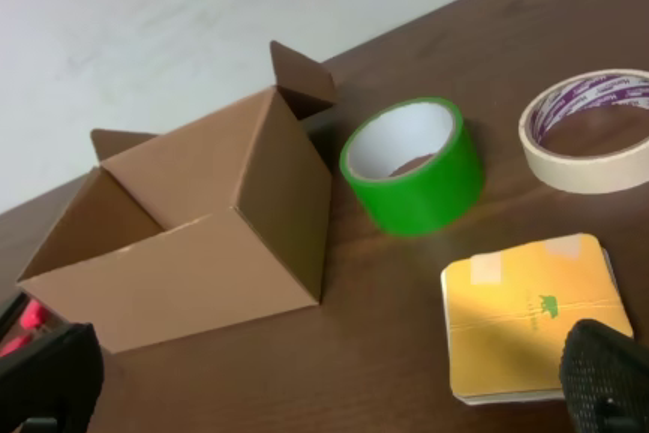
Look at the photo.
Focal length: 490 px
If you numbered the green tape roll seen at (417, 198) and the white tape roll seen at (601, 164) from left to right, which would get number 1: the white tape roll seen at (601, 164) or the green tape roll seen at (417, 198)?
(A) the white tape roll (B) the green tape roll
(B) the green tape roll
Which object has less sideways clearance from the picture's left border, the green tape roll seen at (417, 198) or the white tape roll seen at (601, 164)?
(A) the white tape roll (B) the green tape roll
(B) the green tape roll
